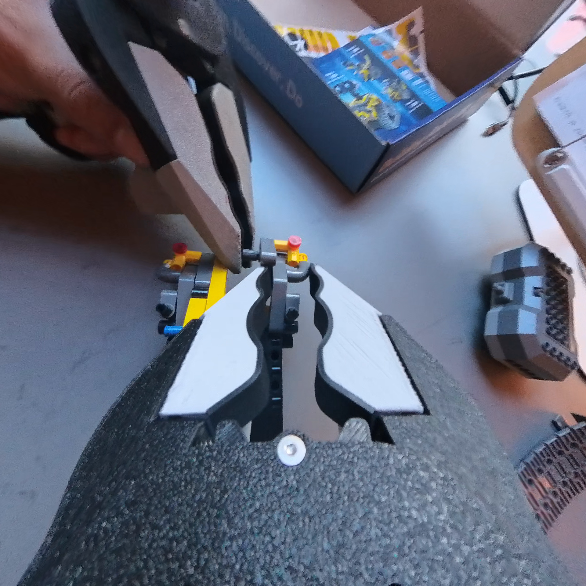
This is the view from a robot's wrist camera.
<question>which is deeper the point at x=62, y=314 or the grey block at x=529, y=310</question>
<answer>the grey block at x=529, y=310</answer>
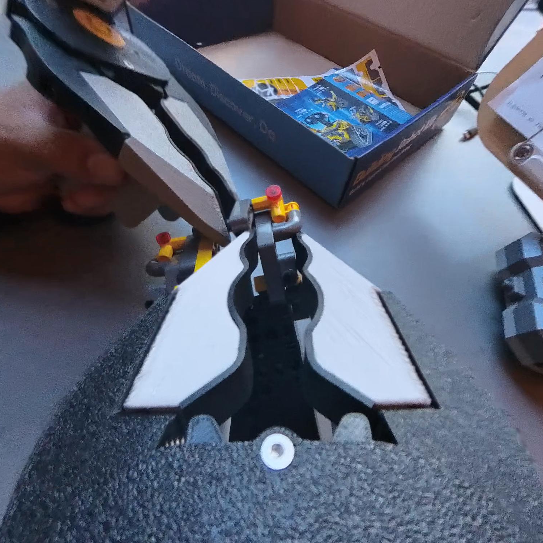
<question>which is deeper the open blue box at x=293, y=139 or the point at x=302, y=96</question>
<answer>the point at x=302, y=96</answer>
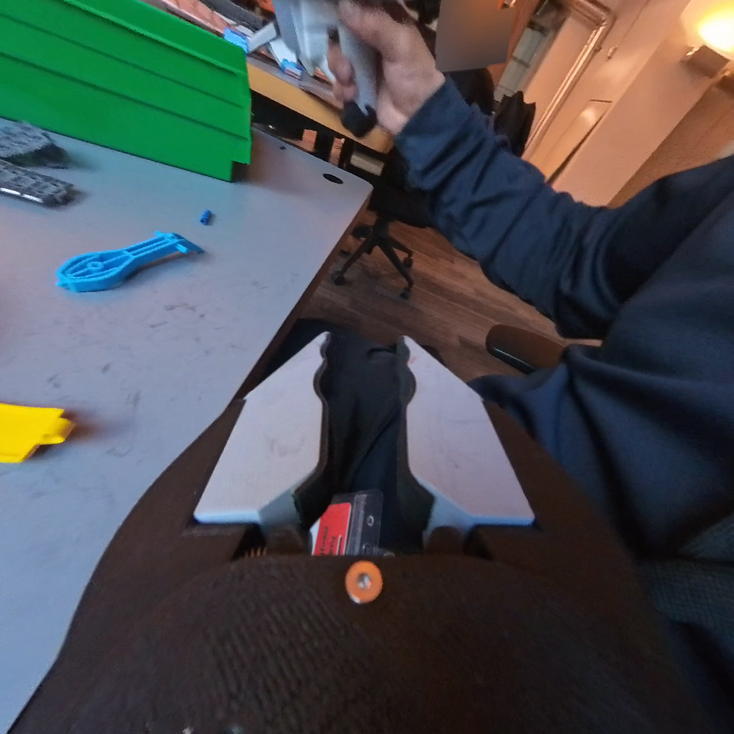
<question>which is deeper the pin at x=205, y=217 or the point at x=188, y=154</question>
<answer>the point at x=188, y=154</answer>
